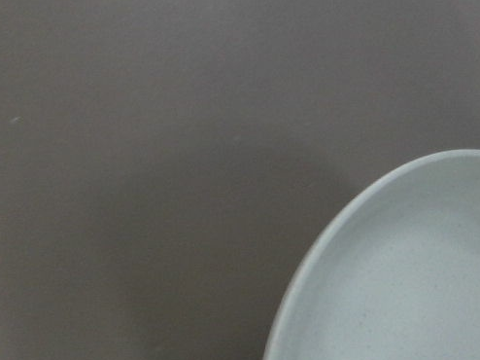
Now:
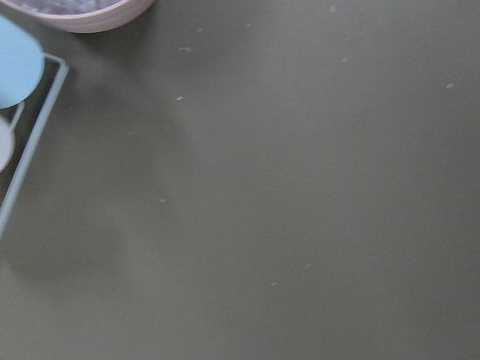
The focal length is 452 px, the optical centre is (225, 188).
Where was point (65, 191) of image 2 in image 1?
out of view
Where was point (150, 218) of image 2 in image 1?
out of view
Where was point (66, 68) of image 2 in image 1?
out of view
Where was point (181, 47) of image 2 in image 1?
out of view
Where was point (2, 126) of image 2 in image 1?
out of view
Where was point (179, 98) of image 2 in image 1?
out of view
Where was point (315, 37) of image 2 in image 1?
out of view
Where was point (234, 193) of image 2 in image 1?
out of view
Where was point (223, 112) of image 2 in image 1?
out of view
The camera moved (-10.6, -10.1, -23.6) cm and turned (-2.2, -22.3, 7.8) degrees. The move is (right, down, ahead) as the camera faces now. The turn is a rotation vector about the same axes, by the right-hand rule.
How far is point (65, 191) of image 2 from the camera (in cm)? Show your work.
In image 1: out of view, so can't triangulate
Depth by eye ≈ 45.5 cm
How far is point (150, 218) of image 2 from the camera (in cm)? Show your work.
In image 1: out of view, so can't triangulate
Depth by eye ≈ 45.4 cm
